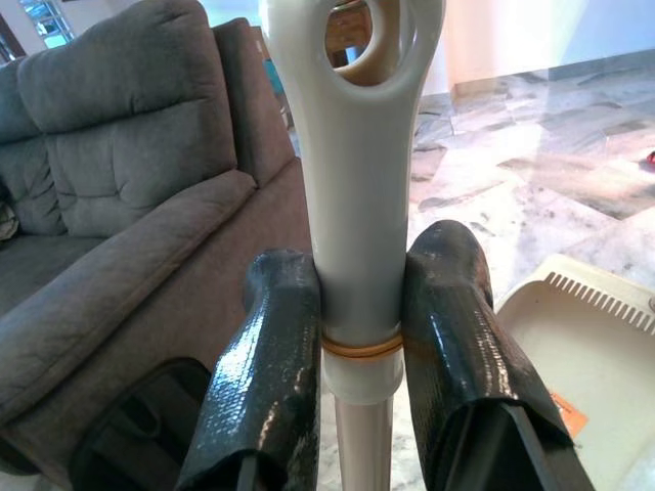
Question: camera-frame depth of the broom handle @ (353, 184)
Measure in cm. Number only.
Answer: 7.4

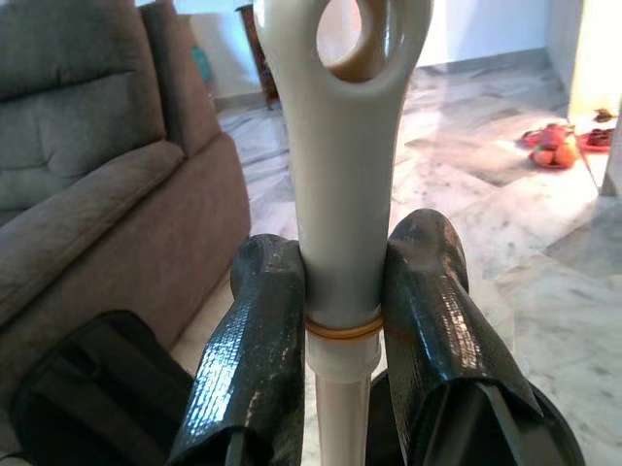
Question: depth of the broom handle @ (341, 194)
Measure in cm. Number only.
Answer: 7.7

